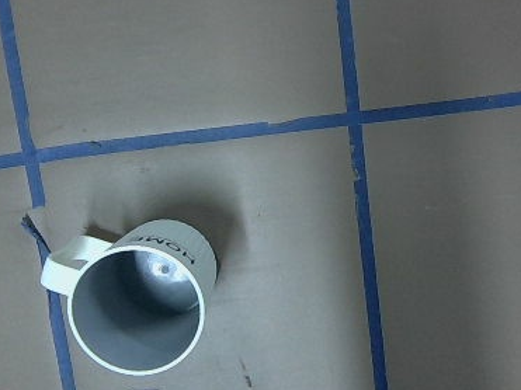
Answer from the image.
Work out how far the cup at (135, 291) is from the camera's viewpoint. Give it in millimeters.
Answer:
roughly 494 millimeters
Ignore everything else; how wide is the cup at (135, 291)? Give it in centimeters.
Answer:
roughly 11.0 centimeters
